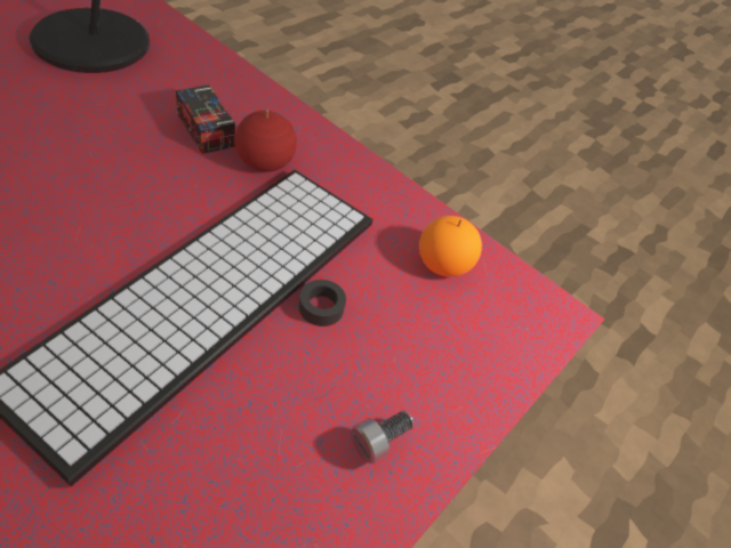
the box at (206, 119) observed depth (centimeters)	76.7
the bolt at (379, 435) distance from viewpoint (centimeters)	52.4
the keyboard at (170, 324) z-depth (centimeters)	58.5
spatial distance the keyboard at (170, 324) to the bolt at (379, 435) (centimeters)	23.5
